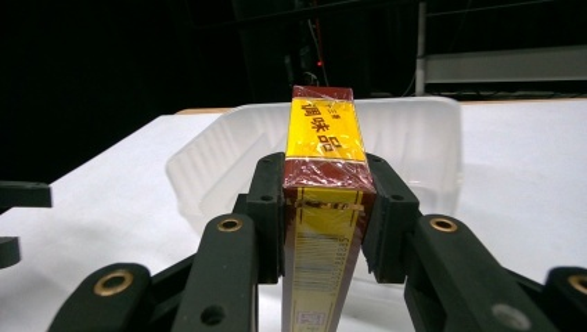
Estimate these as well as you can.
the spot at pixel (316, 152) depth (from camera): 9 cm.
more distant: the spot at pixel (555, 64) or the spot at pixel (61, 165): The spot at pixel (555, 64).
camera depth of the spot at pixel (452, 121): 24 cm.
